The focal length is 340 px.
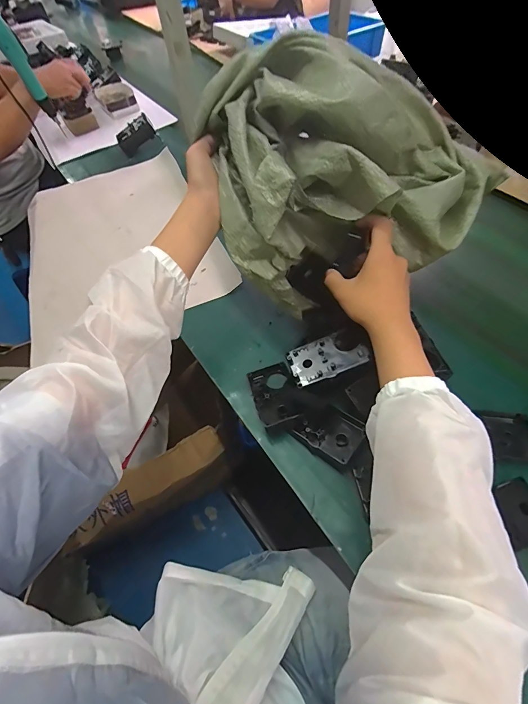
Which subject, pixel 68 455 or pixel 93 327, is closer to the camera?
pixel 68 455

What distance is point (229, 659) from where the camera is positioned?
0.386m

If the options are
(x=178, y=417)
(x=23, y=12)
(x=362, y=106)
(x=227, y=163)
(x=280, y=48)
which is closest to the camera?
(x=362, y=106)

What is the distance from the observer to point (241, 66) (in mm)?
395

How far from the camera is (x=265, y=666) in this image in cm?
36.7

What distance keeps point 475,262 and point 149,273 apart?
0.890 metres

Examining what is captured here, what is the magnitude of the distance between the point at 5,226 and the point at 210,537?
3.812ft

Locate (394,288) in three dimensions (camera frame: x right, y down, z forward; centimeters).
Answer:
(14.9, -7.2, 38.2)

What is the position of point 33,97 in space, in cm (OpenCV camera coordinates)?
(-60.1, -66.2, 87.6)

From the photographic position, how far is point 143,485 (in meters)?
0.817

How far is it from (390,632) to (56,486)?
278mm

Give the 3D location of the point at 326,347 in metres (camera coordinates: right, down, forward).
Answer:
(0.081, -0.006, 0.438)

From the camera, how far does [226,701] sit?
354 millimetres

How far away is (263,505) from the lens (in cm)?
120.5

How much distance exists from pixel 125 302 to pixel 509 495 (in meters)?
0.482

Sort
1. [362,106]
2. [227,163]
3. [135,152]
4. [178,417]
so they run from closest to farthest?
[362,106] → [227,163] → [135,152] → [178,417]

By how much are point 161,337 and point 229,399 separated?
152mm

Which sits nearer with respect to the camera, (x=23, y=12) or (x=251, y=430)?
(x=251, y=430)

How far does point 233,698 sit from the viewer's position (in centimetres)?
35.4

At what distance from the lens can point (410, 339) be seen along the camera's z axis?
1.206ft

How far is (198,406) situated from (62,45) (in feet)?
5.595

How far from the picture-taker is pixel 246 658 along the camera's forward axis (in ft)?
1.270

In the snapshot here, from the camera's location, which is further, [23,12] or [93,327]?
[23,12]
